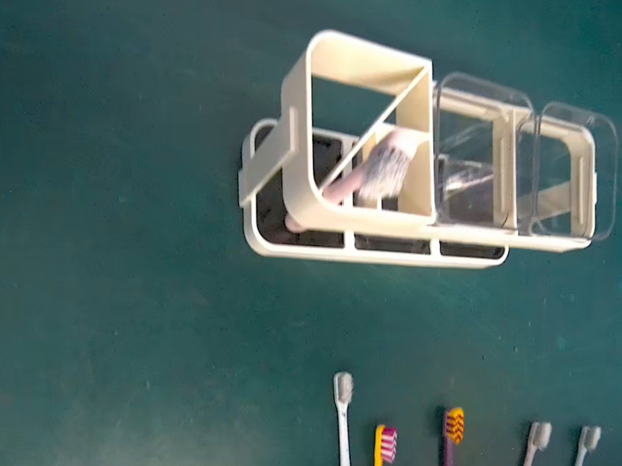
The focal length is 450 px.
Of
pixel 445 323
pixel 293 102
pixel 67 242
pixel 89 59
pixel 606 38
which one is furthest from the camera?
pixel 606 38

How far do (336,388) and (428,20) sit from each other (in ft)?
0.963

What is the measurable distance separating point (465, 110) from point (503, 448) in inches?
10.82

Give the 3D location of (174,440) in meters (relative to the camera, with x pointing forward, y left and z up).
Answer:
(0.273, 0.086, -0.123)

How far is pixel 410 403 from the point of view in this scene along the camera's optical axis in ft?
1.124

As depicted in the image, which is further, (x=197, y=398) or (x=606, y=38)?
(x=606, y=38)

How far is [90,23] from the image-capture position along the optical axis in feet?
0.991

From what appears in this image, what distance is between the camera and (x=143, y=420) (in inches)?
10.60

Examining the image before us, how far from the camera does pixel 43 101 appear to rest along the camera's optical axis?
284 mm

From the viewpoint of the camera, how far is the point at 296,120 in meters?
0.229

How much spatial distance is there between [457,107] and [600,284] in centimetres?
30.0

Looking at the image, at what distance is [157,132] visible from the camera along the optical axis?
1.002 feet

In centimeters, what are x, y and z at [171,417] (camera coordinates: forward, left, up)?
(27.5, 8.8, -11.0)

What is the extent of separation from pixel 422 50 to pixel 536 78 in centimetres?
13.3

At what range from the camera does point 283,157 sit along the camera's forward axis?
0.779 ft

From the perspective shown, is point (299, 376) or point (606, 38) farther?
point (606, 38)

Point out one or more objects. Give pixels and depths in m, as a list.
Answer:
- pinkish brush [372,168]: 0.231 m

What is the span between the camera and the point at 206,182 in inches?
12.25
